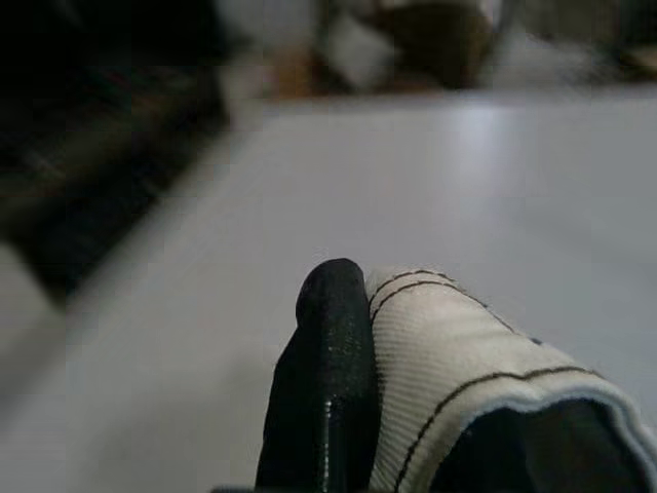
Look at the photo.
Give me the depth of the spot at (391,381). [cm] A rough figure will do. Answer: Around 6 centimeters.
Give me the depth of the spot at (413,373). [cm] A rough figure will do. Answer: Around 6 centimeters.
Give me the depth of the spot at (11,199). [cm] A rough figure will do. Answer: Around 80 centimeters.
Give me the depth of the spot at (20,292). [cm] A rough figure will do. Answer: Around 81 centimeters.
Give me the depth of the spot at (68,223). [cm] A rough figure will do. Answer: Around 87 centimeters.
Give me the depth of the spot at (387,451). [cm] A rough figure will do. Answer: Around 6 centimeters.
